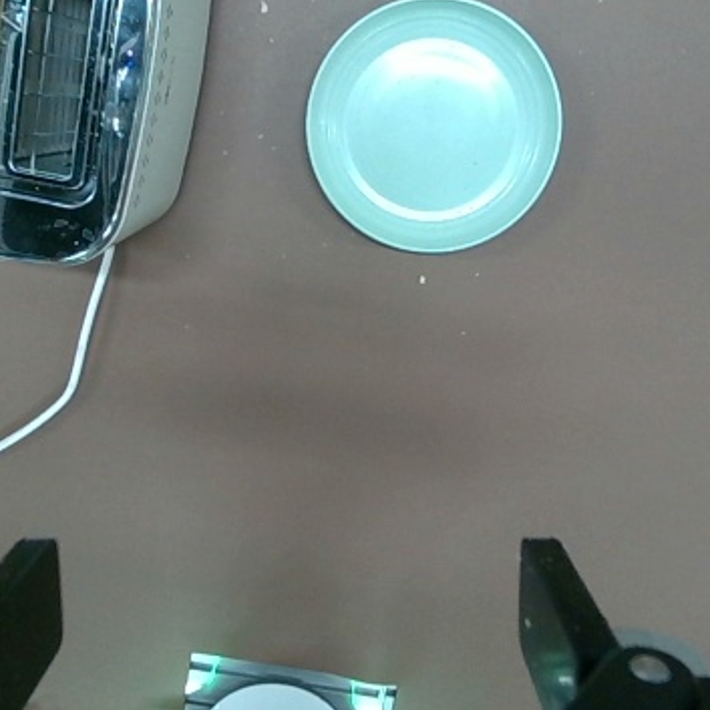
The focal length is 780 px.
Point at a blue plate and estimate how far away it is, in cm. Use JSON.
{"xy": [431, 121], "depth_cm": 61.8}
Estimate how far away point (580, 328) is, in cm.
65.8
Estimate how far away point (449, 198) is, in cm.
62.9
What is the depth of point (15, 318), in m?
0.660
